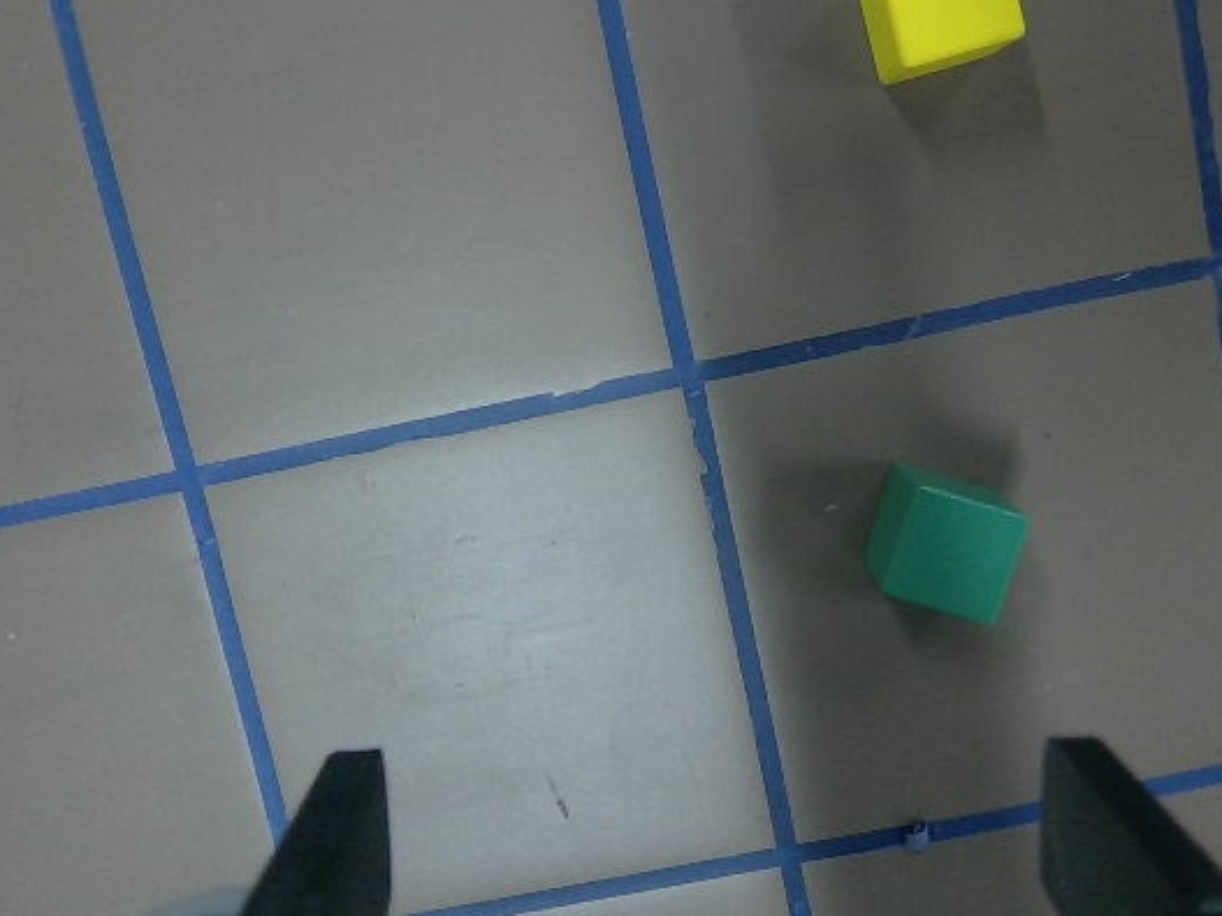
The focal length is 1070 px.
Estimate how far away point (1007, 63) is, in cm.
46.8
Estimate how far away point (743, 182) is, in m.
0.478
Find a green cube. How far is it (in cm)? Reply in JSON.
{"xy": [949, 539], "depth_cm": 45.0}
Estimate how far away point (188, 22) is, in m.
0.477
